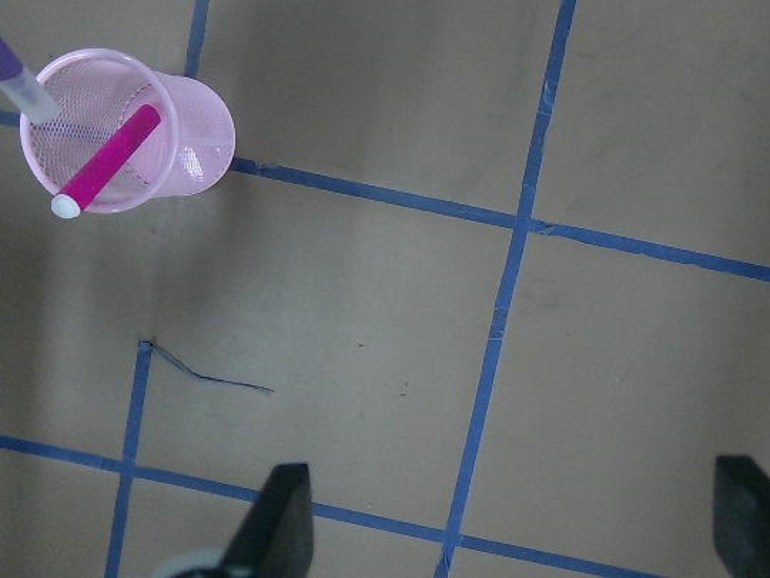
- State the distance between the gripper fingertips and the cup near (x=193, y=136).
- 29.9 centimeters
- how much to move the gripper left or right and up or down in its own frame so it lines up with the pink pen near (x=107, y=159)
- left 20.6 centimeters, then up 7.7 centimeters
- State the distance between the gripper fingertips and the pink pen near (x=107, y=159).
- 30.7 centimeters
